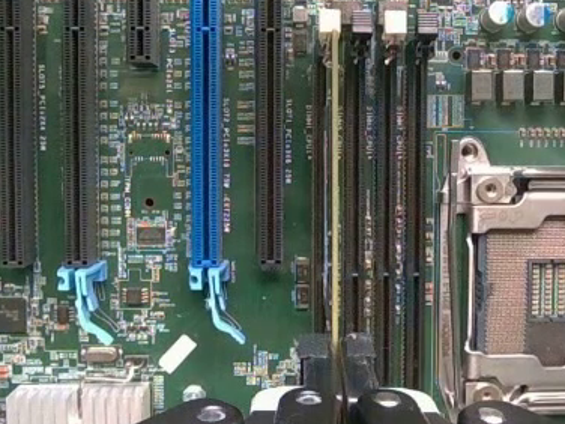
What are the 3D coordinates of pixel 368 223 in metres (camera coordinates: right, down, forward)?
(0.029, 0.004, 0.199)

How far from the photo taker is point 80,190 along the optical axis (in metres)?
0.20

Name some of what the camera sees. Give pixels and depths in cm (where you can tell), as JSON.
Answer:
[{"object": "empty processor socket", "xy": [547, 281], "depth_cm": 20.1}, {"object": "ram", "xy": [337, 178]}]

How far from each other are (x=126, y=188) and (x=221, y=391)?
0.08m

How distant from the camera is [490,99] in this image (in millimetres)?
192

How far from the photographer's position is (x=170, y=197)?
0.20 meters

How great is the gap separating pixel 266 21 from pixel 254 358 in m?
0.11

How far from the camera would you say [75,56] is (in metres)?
0.19

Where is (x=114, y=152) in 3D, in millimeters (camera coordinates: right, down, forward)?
(-56, -20, 197)

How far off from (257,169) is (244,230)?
2.1 centimetres

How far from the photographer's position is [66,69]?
19.1 centimetres

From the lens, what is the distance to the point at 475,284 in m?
0.20

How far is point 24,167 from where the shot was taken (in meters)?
0.19

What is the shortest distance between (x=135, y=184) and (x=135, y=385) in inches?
2.63

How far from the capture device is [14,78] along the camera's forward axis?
0.19 meters
